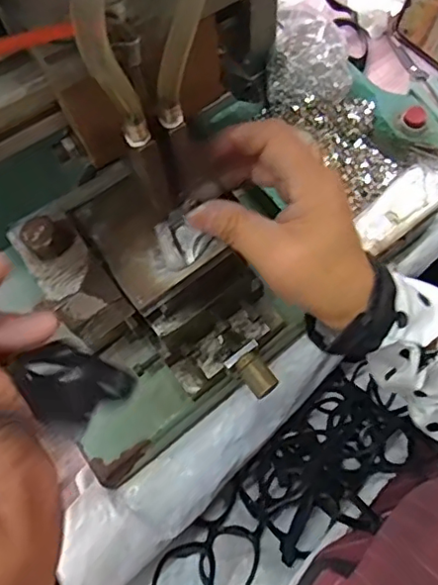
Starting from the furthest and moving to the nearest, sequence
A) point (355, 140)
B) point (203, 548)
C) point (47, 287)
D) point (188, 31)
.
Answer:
point (203, 548)
point (355, 140)
point (47, 287)
point (188, 31)

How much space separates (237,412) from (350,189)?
19.7 centimetres

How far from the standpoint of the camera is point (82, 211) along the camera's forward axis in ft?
1.05

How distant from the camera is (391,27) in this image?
57.8 centimetres

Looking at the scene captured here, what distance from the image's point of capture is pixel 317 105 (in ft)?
1.52

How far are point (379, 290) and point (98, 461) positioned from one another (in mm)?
231

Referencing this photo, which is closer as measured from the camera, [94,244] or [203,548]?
[94,244]

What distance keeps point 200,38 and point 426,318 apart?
19.5 centimetres

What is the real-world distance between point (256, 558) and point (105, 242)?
343mm

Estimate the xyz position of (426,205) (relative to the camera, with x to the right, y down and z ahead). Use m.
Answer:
(0.168, -0.070, 0.438)

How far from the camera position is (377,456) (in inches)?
21.38

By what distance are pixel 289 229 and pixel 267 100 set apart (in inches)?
9.11

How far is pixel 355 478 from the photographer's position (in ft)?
1.79

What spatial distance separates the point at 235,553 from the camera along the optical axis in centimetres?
54.7

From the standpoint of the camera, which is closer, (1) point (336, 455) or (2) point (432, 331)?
(2) point (432, 331)

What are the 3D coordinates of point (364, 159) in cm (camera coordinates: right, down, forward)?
(12.4, -11.3, 46.3)

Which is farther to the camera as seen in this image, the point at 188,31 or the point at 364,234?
the point at 364,234

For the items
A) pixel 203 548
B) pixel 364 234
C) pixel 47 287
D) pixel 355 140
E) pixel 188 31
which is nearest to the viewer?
pixel 188 31

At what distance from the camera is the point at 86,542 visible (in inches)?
16.82

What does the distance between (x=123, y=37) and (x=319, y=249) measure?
0.14 metres

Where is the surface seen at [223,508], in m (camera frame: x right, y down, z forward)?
(0.009, 0.188, 0.560)

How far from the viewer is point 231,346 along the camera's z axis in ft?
1.33

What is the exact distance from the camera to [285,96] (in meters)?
0.46
